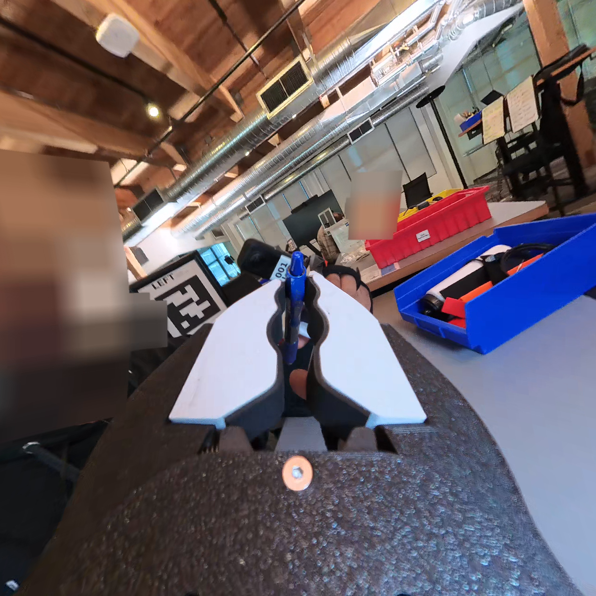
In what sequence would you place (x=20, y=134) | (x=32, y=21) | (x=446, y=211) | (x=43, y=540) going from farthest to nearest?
1. (x=20, y=134)
2. (x=32, y=21)
3. (x=446, y=211)
4. (x=43, y=540)

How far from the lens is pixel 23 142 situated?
2.71 metres

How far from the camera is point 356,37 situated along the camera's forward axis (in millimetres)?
2876

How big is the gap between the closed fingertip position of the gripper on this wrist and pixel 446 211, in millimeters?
907

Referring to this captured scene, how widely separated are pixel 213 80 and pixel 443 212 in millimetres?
3910

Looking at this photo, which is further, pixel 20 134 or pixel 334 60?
pixel 334 60

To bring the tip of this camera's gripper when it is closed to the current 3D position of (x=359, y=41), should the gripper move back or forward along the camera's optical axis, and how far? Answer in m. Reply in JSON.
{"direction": "forward", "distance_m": 2.755}

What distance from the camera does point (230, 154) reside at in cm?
370.6

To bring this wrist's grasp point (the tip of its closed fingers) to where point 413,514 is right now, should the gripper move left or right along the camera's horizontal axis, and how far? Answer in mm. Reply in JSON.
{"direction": "right", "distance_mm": 21}

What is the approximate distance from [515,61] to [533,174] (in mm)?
2996

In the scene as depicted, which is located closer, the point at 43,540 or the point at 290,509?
the point at 290,509

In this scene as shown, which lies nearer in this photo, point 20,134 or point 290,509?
point 290,509

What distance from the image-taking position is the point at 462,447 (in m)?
0.06

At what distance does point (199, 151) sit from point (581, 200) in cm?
514.6

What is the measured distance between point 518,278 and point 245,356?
0.45 m

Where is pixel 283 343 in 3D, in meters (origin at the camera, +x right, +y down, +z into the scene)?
(-0.009, 0.029, 0.161)

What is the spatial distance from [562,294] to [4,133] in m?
3.60

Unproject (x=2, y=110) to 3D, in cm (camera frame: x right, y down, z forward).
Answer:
(-246.7, -156.6, 208.4)

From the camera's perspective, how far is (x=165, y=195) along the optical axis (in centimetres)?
400.3

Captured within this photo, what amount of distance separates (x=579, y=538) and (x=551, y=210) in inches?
136.73

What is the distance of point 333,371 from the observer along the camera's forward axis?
0.248ft

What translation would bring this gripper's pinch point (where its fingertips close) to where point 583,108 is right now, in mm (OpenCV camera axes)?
(3380, -2234, 2820)

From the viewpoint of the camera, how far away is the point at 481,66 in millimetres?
4738

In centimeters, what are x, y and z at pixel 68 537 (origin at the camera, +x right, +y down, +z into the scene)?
(-4.1, 4.3, 4.5)

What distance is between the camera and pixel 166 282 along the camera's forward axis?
80.5 centimetres

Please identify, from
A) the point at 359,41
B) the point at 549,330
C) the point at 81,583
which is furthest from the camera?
the point at 359,41

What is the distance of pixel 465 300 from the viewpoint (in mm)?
467
